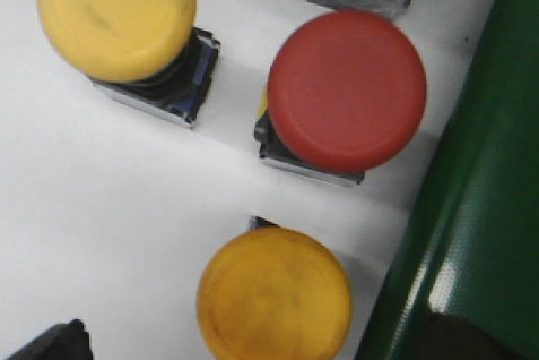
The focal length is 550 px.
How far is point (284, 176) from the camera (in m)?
0.21
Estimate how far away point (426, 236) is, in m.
0.14
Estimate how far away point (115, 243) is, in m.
0.21
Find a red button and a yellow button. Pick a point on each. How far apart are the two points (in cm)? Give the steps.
Red button: at (346, 88), depth: about 13.2 cm
Yellow button: at (272, 298), depth: about 13.3 cm
Difference across the image: about 5.3 cm
Depth difference = 13.3 - 13.2 = 0.1 cm
Distance = sqrt(difference across the image^2 + depth difference^2) = sqrt(5.3^2 + 0.1^2) = 5.3 cm
